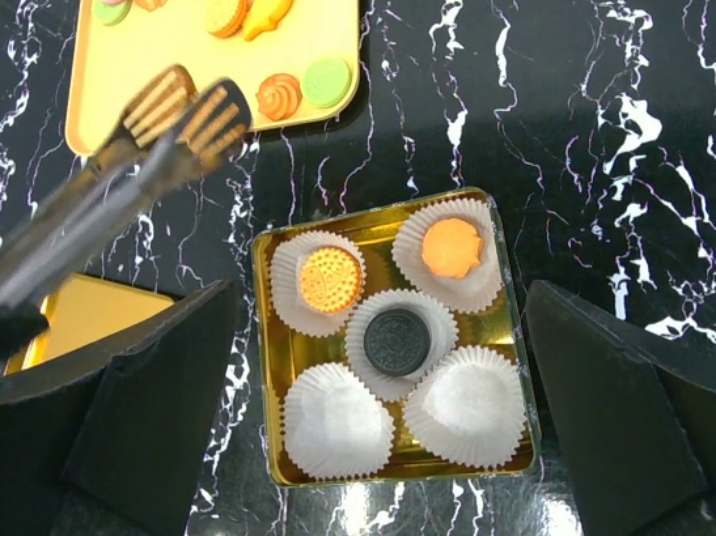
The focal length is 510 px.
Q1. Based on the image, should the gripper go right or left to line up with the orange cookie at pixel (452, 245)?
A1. right

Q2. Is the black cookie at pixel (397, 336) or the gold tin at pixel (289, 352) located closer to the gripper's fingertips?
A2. black cookie

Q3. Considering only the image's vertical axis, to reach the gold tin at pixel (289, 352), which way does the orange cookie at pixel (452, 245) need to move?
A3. down

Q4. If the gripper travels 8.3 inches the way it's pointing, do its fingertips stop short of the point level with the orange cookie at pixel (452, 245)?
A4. Nope

